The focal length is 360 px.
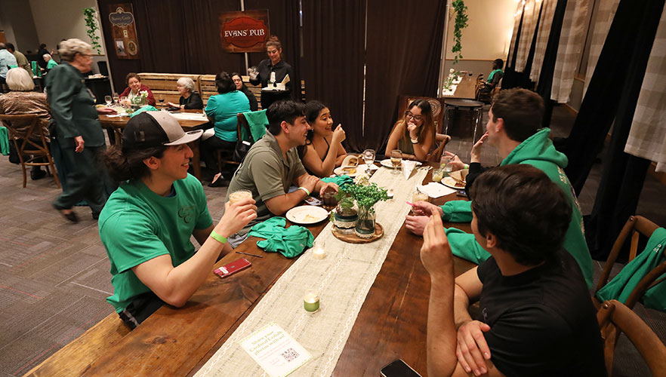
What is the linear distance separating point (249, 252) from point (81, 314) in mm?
1685

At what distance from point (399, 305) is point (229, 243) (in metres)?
1.13

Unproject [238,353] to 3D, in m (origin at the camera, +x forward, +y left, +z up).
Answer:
(1.10, 0.29, -0.50)

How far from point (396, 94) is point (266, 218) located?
13.6ft

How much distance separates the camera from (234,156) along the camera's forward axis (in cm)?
466

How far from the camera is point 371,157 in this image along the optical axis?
2.70 meters

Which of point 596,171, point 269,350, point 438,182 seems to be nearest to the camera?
point 269,350

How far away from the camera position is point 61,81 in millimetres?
3363

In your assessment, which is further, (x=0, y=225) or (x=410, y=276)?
(x=0, y=225)

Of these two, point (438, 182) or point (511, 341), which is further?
point (438, 182)

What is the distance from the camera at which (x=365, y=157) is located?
2727 millimetres

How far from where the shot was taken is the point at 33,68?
10.6m

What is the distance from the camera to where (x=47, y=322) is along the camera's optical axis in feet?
7.94

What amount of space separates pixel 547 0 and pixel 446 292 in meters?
8.06

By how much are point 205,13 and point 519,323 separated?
7.26m

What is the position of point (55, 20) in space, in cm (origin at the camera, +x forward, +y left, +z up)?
(1238, 945, 572)

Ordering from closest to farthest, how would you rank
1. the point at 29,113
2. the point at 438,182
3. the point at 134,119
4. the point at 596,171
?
the point at 134,119 → the point at 438,182 → the point at 29,113 → the point at 596,171

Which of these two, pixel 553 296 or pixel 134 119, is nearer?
pixel 553 296

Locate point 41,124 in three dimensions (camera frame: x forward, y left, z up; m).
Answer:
(4.43, 3.55, 0.79)

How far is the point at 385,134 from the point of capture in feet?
19.6

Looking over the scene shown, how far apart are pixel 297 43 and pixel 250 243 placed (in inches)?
201

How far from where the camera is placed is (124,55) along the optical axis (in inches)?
294

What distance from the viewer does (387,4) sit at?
17.5 ft
